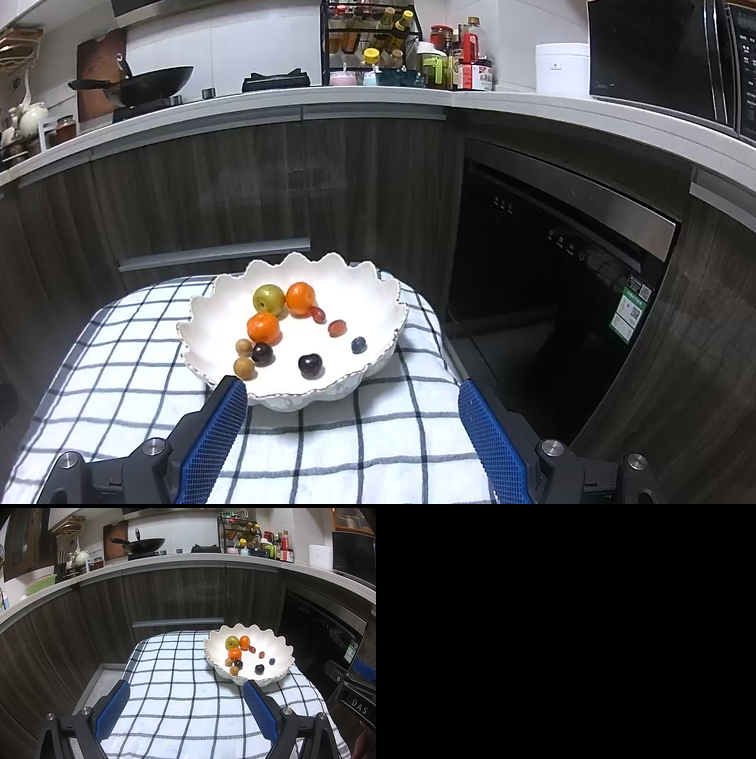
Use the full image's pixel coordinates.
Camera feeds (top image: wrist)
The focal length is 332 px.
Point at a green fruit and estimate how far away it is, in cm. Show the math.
Position in the image: (267, 298)
Edges: (252, 295), (285, 303)
Span in pixels = sqrt((285 - 252)**2 + (303 - 295)**2) = 34 px
Actual span ~ 4.7 cm
Depth = focal length * actual span / span in pixels = 332 * 4.7 / 34 = 45.9 cm
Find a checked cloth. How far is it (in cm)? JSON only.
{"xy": [327, 482], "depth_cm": 26.1}
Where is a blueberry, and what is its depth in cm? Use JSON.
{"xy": [358, 345], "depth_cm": 39.8}
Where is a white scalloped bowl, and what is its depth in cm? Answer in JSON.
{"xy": [370, 288], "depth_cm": 45.9}
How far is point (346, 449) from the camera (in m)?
0.293
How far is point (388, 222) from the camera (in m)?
0.862
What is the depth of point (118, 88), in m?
0.670
